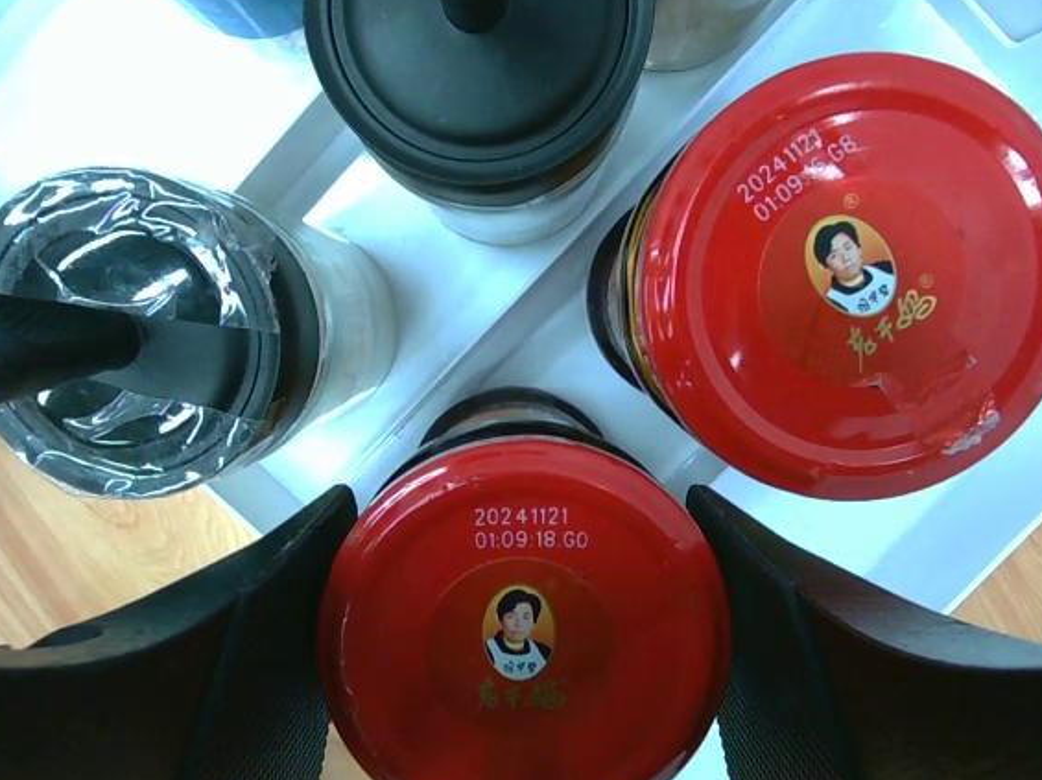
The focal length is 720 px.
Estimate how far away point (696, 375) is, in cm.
10.5
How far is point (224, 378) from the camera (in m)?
0.131
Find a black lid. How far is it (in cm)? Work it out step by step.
Location: (491, 113)
Opposite edges: (325, 88), (633, 88)
Size in pixels = 633 - 325 = 308 px
Actual size ≈ 5.5 cm
Distance = focal length · actual size / size in pixels = 720 · 5.5 / 308 = 12.9 cm
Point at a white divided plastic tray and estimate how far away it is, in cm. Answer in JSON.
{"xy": [72, 67], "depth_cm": 22.8}
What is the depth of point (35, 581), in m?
0.258
